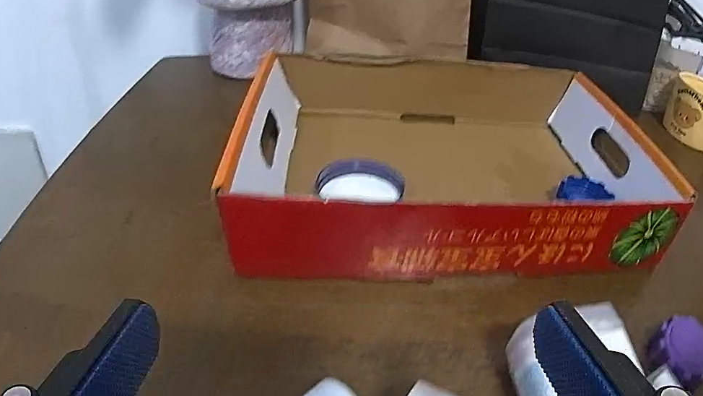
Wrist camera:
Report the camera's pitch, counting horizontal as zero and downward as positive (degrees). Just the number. 38
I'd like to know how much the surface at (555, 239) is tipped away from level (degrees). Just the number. 86
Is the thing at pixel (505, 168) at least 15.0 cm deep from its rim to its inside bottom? No.
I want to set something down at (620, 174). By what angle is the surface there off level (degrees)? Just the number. 74
